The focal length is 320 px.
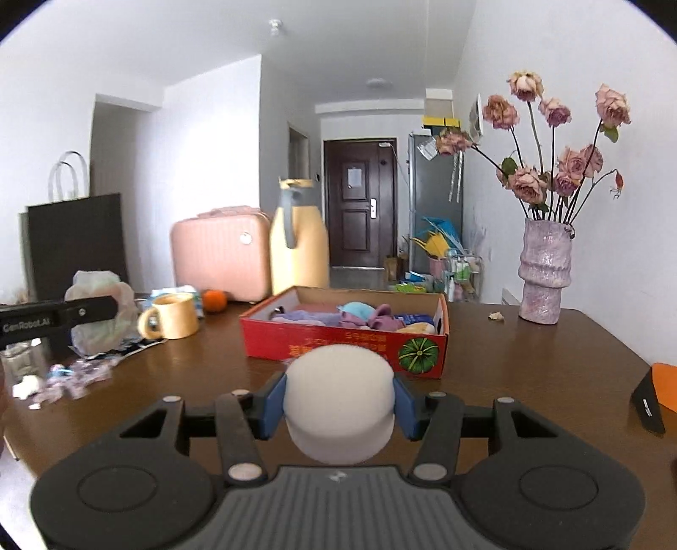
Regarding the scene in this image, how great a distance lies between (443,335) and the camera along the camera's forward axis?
1.376 ft

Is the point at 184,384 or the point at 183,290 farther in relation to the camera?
the point at 183,290

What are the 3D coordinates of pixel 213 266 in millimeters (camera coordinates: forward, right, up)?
(786, -332, 99)

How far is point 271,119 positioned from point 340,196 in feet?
6.94

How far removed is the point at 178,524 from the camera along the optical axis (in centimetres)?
4.1

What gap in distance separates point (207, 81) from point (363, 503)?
3.84m

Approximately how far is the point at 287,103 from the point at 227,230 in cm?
337.2

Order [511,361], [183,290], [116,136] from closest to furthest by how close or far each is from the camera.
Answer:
1. [511,361]
2. [183,290]
3. [116,136]

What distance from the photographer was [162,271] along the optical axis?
338.8cm

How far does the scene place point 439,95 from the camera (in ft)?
10.27

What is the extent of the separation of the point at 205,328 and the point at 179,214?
10.062 feet

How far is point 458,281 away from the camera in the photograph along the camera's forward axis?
2.15 m

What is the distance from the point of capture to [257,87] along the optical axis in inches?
100.07

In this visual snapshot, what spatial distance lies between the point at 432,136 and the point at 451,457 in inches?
134.13

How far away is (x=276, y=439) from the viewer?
32.4cm

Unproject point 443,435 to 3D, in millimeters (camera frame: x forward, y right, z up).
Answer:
(75, 28, -35)

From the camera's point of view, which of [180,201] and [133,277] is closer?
[180,201]

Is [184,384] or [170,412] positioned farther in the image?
[184,384]

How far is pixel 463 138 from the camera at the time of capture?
513 millimetres

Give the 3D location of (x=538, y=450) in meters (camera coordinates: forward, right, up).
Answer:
(0.061, 0.049, -0.036)

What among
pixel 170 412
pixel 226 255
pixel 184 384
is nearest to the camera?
pixel 170 412

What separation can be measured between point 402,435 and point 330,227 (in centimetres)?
494.7

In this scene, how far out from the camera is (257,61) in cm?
244.9
